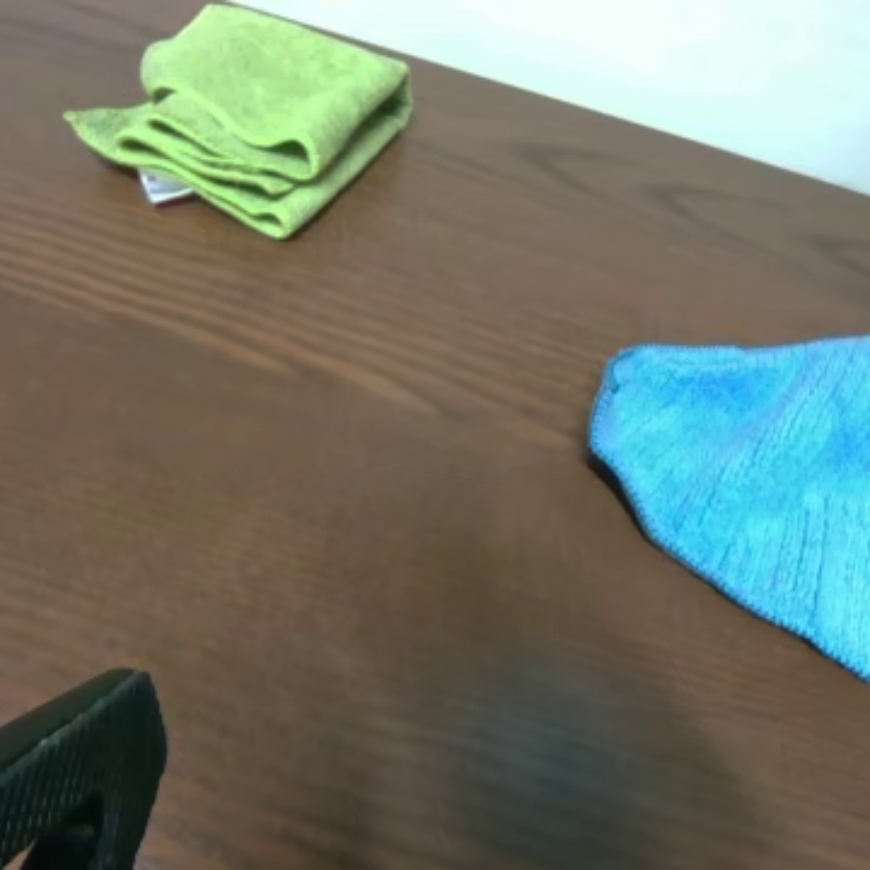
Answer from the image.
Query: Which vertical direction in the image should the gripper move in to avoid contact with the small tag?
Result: down
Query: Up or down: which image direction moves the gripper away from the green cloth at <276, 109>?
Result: down
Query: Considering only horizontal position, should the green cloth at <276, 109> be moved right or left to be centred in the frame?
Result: right
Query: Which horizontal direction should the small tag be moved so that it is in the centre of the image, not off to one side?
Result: right
